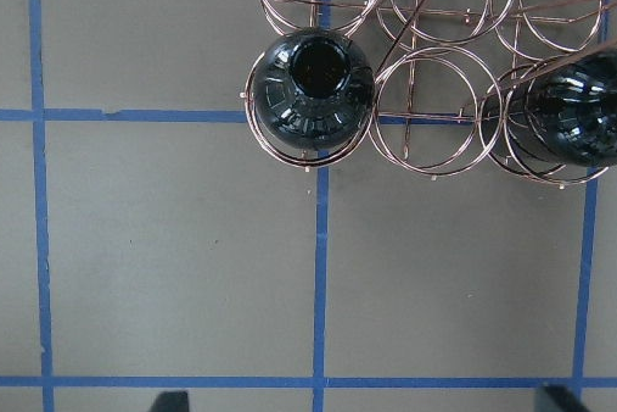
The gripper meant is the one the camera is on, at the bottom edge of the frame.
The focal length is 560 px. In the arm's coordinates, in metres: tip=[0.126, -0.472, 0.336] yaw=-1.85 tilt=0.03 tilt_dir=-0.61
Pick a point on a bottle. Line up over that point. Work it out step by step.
Bottle: at (312, 84)
Spot straight below the gripper: (327, 234)
Gap right in the picture ≈ -0.012 m
Gap up in the picture ≈ 0.099 m
Picture right, in the arm's axes = (cos(yaw), sin(yaw)) = (cos(-1.85), sin(-1.85)) = (-0.276, -0.961)
Picture up, in the arm's axes = (-sin(yaw), cos(yaw)) = (0.961, -0.276)
Move = gap right · picture right + gap up · picture up = -0.012 · (-0.276, -0.961) + 0.099 · (0.961, -0.276) = (0.098, -0.016) m
New position = tip + move = (0.126, -0.472) + (0.098, -0.016) = (0.224, -0.488) m
Distance to move = √(0.098² + (-0.016)²) = 0.099 m
Lined up already (within 0.02 m)? 0.099 ≥ 0.02, so no
